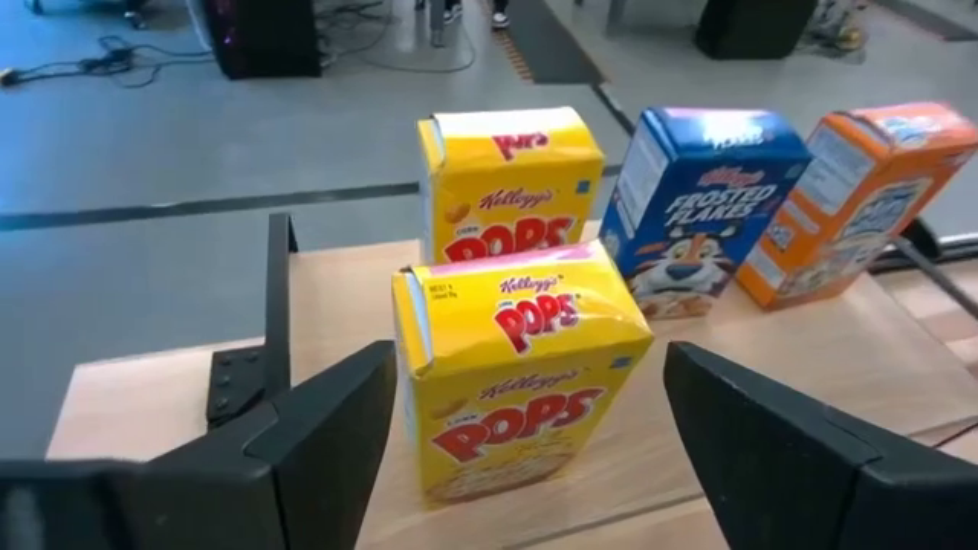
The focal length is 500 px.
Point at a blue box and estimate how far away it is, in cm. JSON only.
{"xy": [714, 165], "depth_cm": 22.2}
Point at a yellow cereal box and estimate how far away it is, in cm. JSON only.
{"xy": [524, 335], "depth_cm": 14.0}
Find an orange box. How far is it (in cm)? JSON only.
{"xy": [891, 152], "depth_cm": 23.5}
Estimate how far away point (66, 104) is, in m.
2.134
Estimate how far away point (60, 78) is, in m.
2.259
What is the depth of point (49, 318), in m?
1.414
